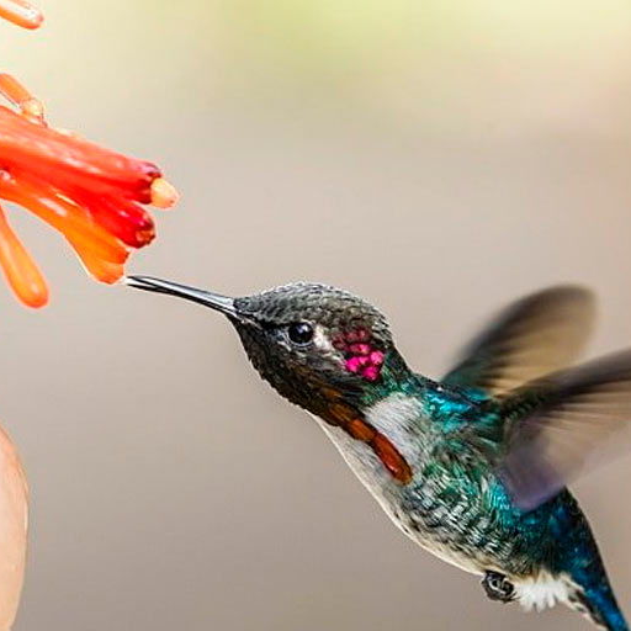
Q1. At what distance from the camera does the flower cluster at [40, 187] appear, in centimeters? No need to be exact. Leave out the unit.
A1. 19

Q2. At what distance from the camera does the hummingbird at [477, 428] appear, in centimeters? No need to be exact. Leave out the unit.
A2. 24

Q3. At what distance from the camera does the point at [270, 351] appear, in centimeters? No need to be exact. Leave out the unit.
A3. 22

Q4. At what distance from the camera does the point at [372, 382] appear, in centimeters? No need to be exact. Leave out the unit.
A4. 23

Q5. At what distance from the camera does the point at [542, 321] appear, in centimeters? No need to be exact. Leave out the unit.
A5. 25

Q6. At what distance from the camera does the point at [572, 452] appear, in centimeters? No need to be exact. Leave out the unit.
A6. 23

